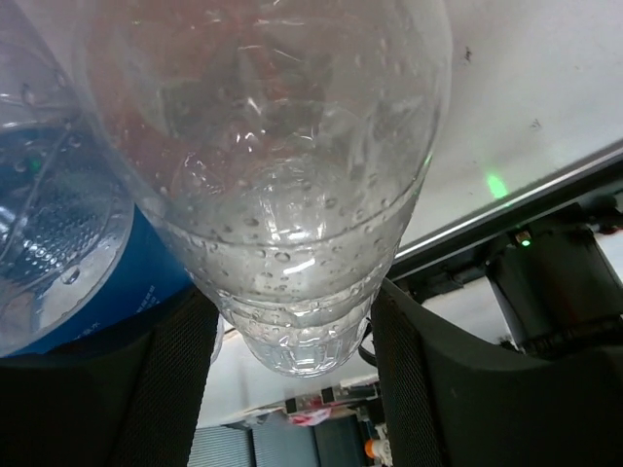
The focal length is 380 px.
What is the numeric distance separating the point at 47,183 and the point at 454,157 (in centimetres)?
14.4

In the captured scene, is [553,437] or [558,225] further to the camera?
[558,225]

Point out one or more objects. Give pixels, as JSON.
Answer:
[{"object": "blue bottle", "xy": [58, 243]}, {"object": "clear bottle", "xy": [282, 195]}]

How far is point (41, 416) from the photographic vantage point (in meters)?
0.054

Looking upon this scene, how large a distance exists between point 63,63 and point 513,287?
22.3cm

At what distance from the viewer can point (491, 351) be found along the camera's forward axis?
75 millimetres

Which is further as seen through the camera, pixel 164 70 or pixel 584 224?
pixel 584 224

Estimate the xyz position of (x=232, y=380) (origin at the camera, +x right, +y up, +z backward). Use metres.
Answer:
(-0.108, -0.192, -0.515)

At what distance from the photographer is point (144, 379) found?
0.264 ft

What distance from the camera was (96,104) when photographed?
3.94 inches

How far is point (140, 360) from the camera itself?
7.8 centimetres

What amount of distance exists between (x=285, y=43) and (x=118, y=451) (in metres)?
0.098

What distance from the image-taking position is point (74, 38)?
86mm

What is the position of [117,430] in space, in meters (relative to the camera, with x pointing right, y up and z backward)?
(-0.036, -0.036, -0.070)

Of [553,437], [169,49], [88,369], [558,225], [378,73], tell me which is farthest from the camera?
[558,225]

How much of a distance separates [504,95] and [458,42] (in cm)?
3.5

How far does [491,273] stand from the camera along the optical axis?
0.232 metres

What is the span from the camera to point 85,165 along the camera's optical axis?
10.4cm
